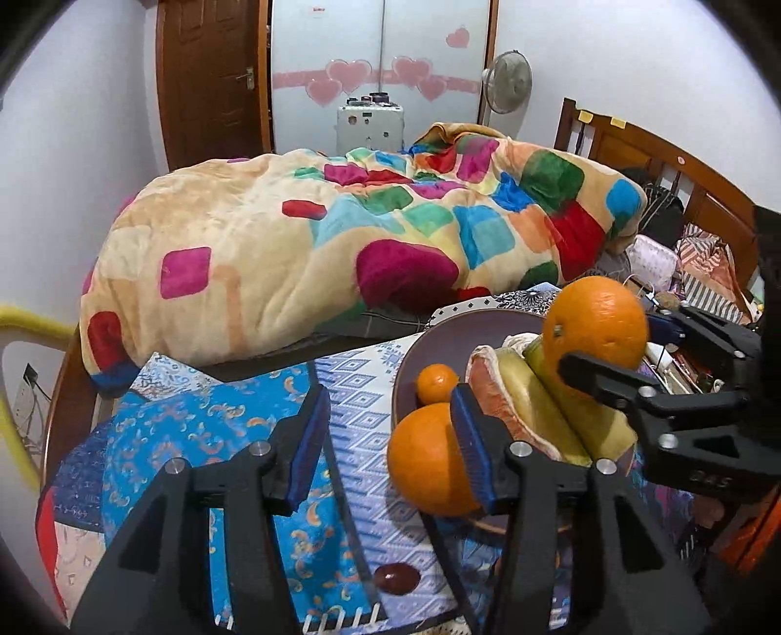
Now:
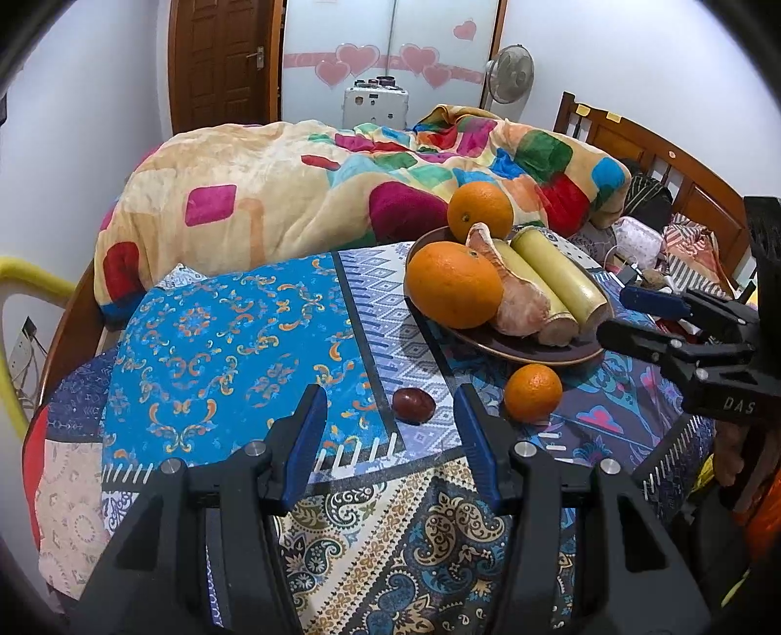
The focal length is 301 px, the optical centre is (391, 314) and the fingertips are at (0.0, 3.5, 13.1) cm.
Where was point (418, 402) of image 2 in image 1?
[400, 580]
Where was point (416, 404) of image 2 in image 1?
[400, 578]
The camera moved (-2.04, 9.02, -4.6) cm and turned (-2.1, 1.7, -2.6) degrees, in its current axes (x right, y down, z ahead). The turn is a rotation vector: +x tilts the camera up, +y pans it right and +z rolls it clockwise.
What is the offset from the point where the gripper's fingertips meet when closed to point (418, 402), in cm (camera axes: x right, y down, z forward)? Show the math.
In image 1: (400, 580)
Lens distortion: too large to triangulate
Estimated depth ≈ 16.7 cm
Right of the camera = (x − centre x) × depth ÷ focal length = (418 − 391) × 16.7 ÷ 301 = 1.5 cm
Down from the camera = (y − centre y) × depth ÷ focal length = (402 − 314) × 16.7 ÷ 301 = 4.9 cm
From the fingertips = (right, down, depth) − fingertips = (1.5, 4.9, 16.7) − (0.0, 3.5, 13.1) = (1.5, 1.4, 3.6) cm
Would closing now pinch that exact spot? no
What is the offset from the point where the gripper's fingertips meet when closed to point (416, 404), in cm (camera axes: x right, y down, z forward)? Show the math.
In image 1: (400, 578)
Lens distortion: too large to triangulate
Estimated depth ≈ 16.6 cm
Right of the camera = (x − centre x) × depth ÷ focal length = (416 − 391) × 16.6 ÷ 301 = 1.4 cm
Down from the camera = (y − centre y) × depth ÷ focal length = (404 − 314) × 16.6 ÷ 301 = 5.0 cm
From the fingertips = (right, down, depth) − fingertips = (1.4, 5.0, 16.6) − (0.0, 3.5, 13.1) = (1.4, 1.5, 3.5) cm
Would closing now pinch that exact spot? no
